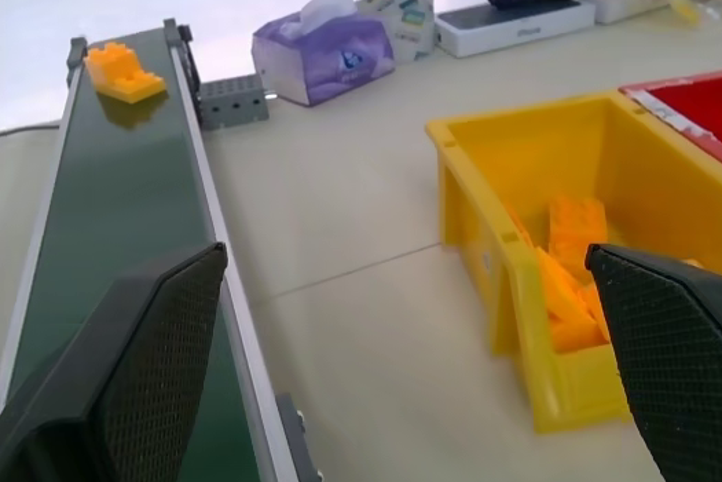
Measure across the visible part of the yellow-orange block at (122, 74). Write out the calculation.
Physical span ≈ 4.1 cm
Endpoints: (105, 92), (138, 59)
Span in the image = √((138 − 105)² + (92 − 59)²) = 47 px
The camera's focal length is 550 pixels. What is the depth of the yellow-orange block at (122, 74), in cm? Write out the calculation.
Depth = focal length × physical span ÷ span in the image = 550 × 4.1 ÷ 47 = 48.0 cm
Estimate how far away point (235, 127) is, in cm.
53.9
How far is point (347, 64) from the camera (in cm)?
55.5
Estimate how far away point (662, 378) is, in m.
0.079
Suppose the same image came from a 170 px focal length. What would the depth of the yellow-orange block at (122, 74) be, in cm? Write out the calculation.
Depth = focal length × physical span ÷ span in the image = 170 × 4.1 ÷ 47 = 14.8 cm
